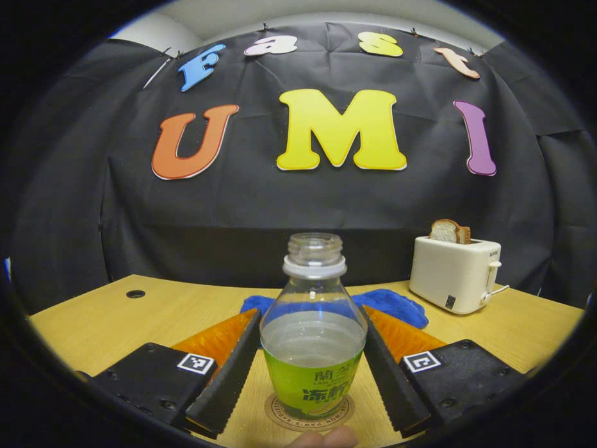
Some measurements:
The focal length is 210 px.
how far away is the spot at column 237, row 111 from the camera in this shot
No need to be exact. Answer: around 49 centimeters
Tell me how far into the scene the spot at column 259, row 297 sits, measured from the camera. No need to be exact. Answer: around 39 centimeters
how far between the spot at column 237, row 111 and the spot at column 417, row 159
No need to be exact. Answer: around 52 centimeters
Report the depth value at the spot at column 362, row 220. No need to be exact. Answer: around 44 centimeters
I need the actual distance from the spot at column 259, row 297 to the spot at column 453, row 156, not the on-screen one. No need to be exact. Answer: around 64 centimeters
How far is the spot at column 260, row 252 to the spot at column 362, row 220? No need to be exact. Answer: around 25 centimeters
